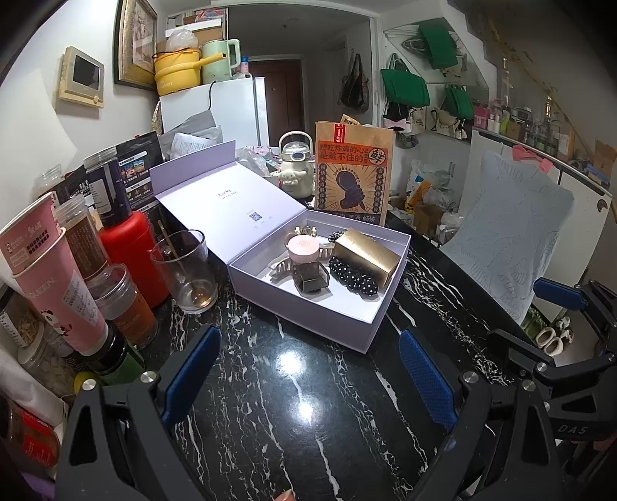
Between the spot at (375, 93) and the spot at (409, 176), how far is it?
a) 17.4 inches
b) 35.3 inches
b
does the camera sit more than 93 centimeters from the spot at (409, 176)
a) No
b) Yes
b
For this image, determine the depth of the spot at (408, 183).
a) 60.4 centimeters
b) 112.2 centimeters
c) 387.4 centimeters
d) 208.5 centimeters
d
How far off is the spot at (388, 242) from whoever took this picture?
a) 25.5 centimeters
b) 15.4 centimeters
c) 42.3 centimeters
c
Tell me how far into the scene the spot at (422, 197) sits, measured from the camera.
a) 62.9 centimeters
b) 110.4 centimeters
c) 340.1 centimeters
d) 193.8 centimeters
d
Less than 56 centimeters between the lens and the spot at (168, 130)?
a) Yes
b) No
b
